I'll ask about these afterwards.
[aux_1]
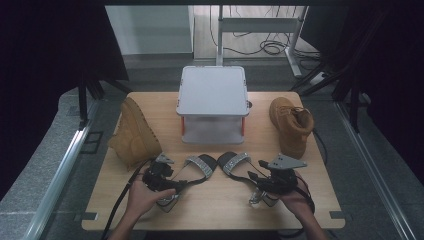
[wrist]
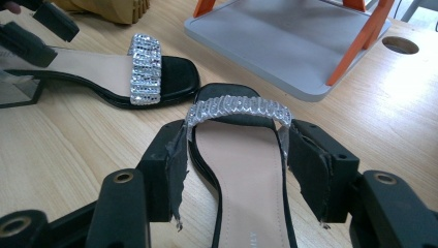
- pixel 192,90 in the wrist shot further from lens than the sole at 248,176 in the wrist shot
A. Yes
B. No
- A
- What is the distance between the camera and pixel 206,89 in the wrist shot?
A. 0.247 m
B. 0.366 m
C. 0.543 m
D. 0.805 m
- A
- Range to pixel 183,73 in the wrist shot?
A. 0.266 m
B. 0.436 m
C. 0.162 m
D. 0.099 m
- A
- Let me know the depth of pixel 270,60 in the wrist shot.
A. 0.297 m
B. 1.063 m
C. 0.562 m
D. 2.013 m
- A
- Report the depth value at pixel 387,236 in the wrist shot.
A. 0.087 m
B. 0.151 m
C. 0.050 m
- C
